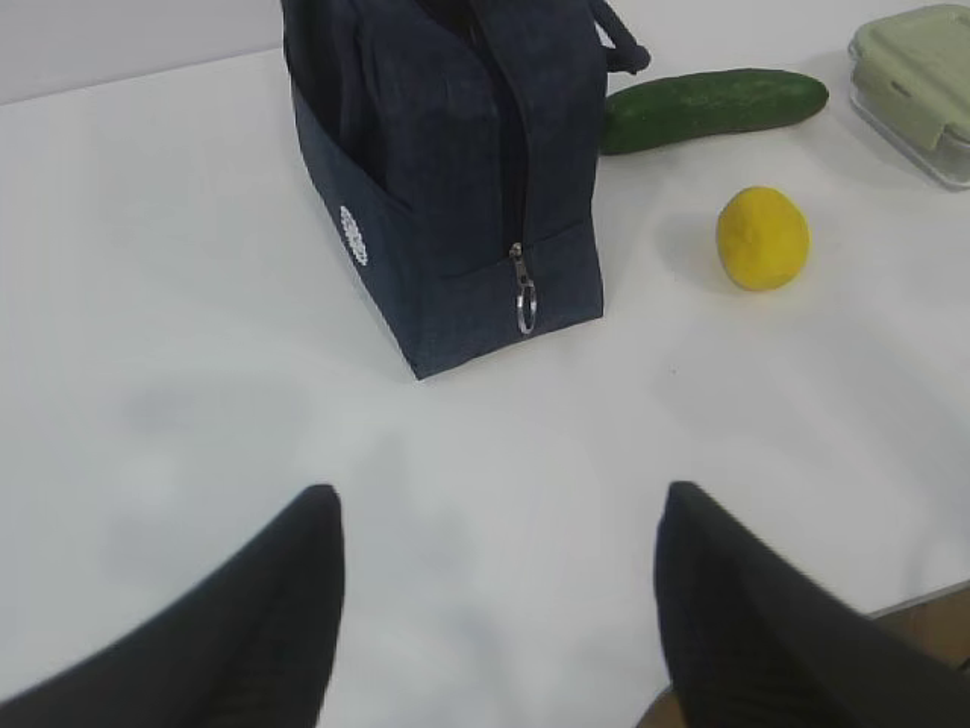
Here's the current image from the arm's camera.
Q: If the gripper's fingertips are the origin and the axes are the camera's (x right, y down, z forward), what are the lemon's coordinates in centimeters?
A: (15.7, -9.3, 30.8)
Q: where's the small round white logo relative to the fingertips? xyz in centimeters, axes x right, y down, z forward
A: (-7.2, -8.7, 27.3)
